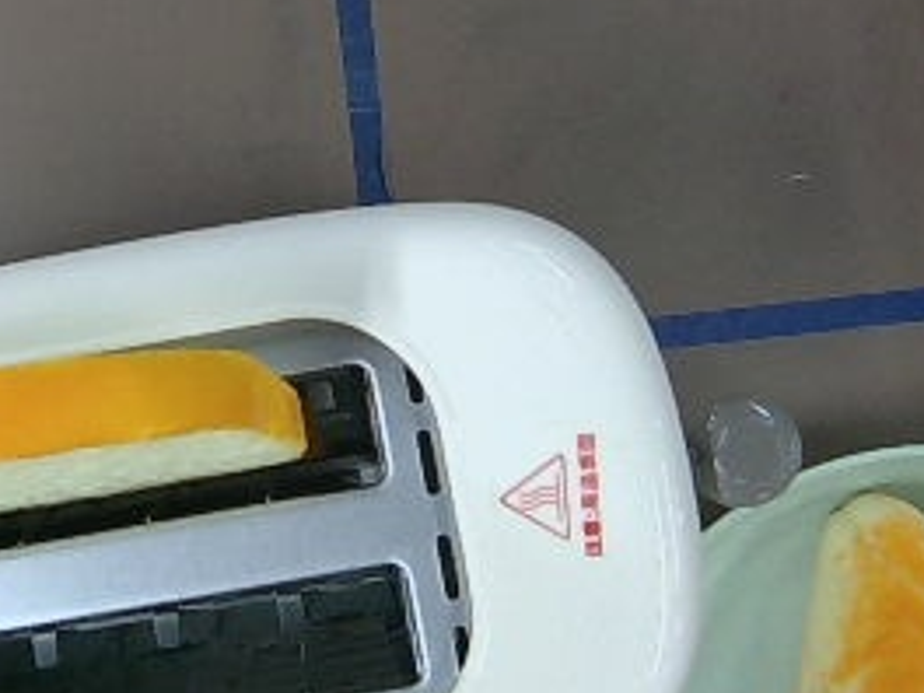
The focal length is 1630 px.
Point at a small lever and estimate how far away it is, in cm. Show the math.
Pixel: (740, 453)
Edge pixels: (749, 400), (749, 505)
Apparent size = 505 - 400 = 105 px
Actual size ≈ 2.2 cm
Depth = focal length · actual size / apparent size = 1630 · 2.2 / 105 = 34.2 cm
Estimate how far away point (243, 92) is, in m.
0.484
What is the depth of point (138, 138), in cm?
48.5
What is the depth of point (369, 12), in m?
0.482
